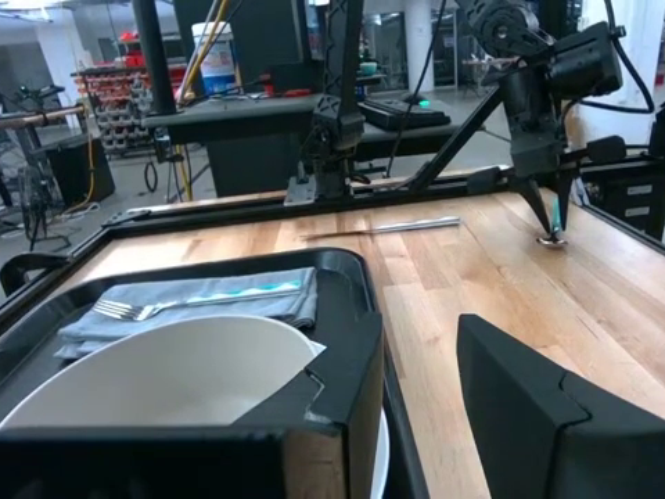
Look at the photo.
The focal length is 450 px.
Q: From the camera, how far is the spot at pixel <101, 187>?
1. 7.39 meters
2. 15.05 meters
3. 3.63 meters
4. 1.78 meters
A: 3. 3.63 meters
Q: Tell me whether the spot at pixel <308, 334> is closer to the camera than the spot at pixel <243, 158>.
1. No
2. Yes
A: 2. Yes
Q: What's the range from the camera to the spot at pixel <353, 53>?
1. 0.33 meters
2. 0.63 meters
3. 2.25 meters
4. 1.19 meters
A: 2. 0.63 meters
Q: In three-dimensional space, how far apart are the spot at pixel <101, 187> and the spot at pixel <49, 197>?
1. 0.69 meters
2. 0.11 meters
3. 0.20 meters
4. 0.37 meters
A: 4. 0.37 meters
